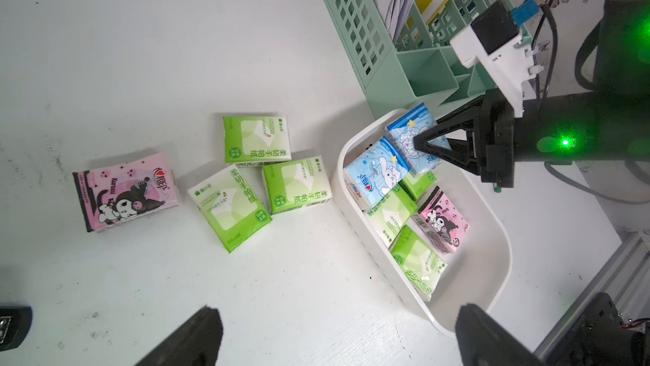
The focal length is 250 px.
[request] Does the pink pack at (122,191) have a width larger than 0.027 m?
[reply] Yes
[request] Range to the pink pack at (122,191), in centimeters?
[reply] About 23.4 cm.
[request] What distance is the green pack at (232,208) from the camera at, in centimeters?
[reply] About 26.1 cm.
